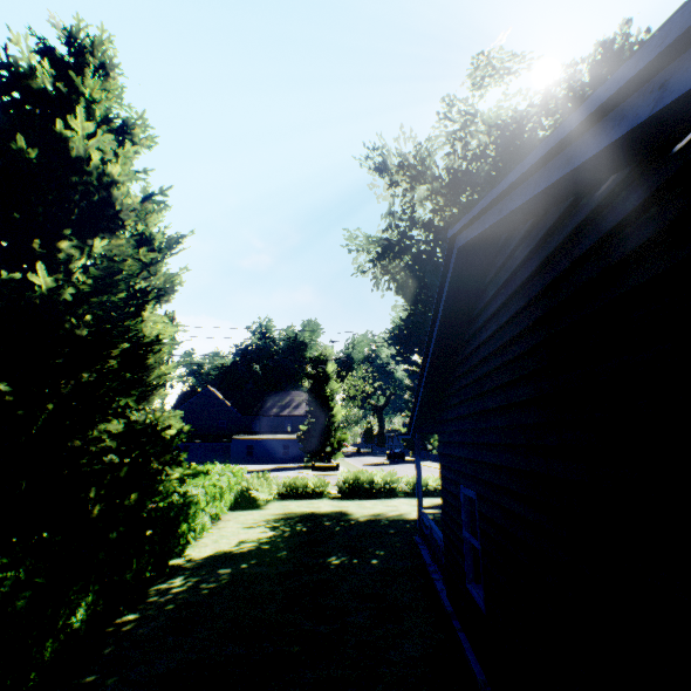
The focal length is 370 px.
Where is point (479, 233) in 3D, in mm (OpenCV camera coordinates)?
(1277, -1058, 3559)

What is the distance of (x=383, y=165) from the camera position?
2314 centimetres

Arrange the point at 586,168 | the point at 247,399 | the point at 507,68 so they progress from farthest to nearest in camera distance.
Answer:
1. the point at 247,399
2. the point at 507,68
3. the point at 586,168

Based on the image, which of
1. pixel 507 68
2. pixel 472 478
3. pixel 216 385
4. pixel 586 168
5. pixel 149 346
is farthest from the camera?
pixel 216 385

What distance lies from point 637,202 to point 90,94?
11.4 metres

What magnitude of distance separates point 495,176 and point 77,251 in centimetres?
2031

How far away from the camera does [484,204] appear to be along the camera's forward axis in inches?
121

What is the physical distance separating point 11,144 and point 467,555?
1141cm

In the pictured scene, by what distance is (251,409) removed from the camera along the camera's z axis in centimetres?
5959

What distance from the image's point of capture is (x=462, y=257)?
14.8 ft

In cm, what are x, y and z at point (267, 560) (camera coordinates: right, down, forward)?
(-227, 629, 1093)

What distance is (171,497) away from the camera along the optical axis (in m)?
11.2

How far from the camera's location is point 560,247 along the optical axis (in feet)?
10.0

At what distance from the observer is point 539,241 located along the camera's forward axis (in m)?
3.43

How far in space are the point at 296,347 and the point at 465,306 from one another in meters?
68.2

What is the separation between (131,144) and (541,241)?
1016 centimetres

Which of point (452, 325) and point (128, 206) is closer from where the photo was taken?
point (452, 325)

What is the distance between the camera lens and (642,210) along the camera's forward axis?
2.13 m

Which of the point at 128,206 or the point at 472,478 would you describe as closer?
the point at 472,478

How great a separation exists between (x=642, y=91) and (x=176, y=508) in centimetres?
1314

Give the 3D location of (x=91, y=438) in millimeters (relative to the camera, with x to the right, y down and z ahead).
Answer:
(-5645, 2087, 8381)

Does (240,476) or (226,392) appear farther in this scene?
(226,392)

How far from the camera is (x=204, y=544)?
12635 millimetres
